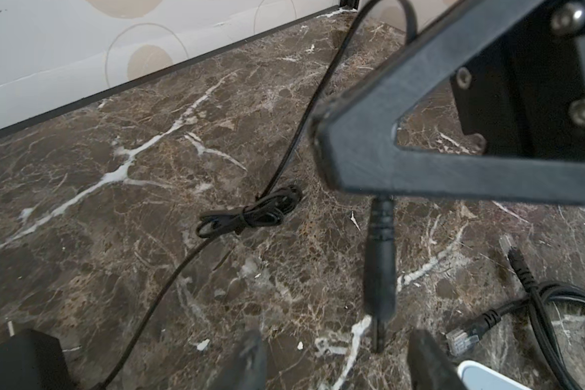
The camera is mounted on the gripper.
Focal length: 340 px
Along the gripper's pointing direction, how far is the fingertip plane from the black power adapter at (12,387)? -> 1.2 in
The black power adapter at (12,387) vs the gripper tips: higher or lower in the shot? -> lower
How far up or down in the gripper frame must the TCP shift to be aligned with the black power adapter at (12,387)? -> down 2.6 in
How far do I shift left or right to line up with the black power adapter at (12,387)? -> left 5.7 in
